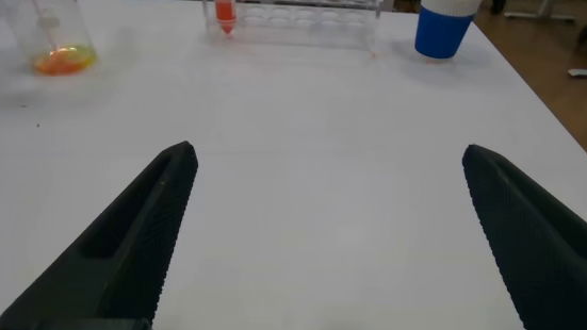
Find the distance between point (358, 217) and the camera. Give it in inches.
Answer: 11.1 in
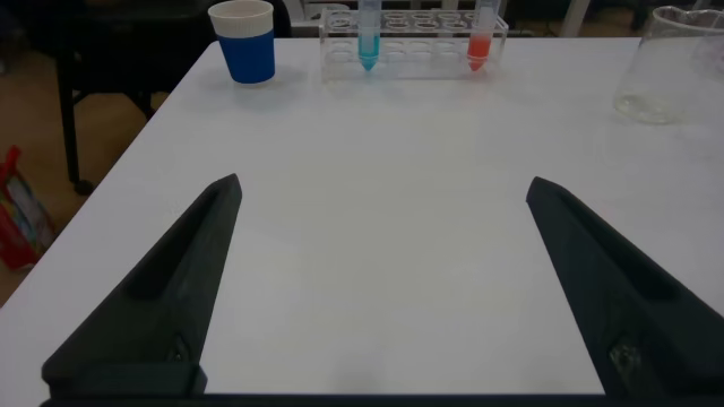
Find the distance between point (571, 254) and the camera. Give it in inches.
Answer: 4.5 in
